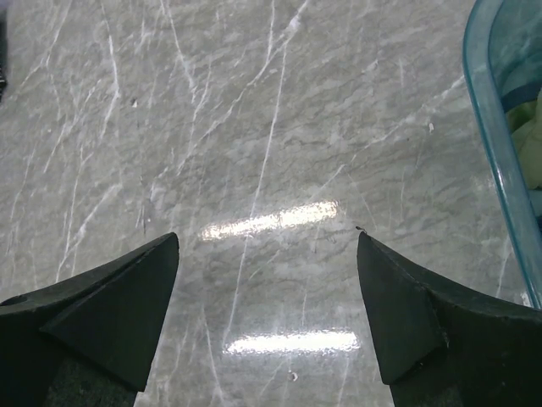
1. Estimate the distance that separates the spot at pixel (80, 147) and the spot at pixel (135, 209). (in m) A rough figure will do.
The Euclidean distance from the spot at pixel (80, 147) to the spot at pixel (135, 209) measures 0.15m.
2. Going by depth from the camera, is the spot at pixel (445, 252) the nearer one relative to the spot at pixel (494, 19)? Write 1 for yes and 0 for no.
0
3. How far does the spot at pixel (35, 344) sit from the spot at pixel (494, 19) in m? A rough figure will do.
The actual distance between the spot at pixel (494, 19) and the spot at pixel (35, 344) is close to 0.27m.
4. Is the spot at pixel (35, 344) farther from the camera than the spot at pixel (80, 147), or is it the other way around?
Given the spot at pixel (35, 344) and the spot at pixel (80, 147), the farther one from the lens is the spot at pixel (80, 147).
5. The spot at pixel (135, 209) vs the spot at pixel (46, 169), which is nearer the lens?
In this photo, of the spot at pixel (135, 209) and the spot at pixel (46, 169), the one closer to the camera is the spot at pixel (135, 209).
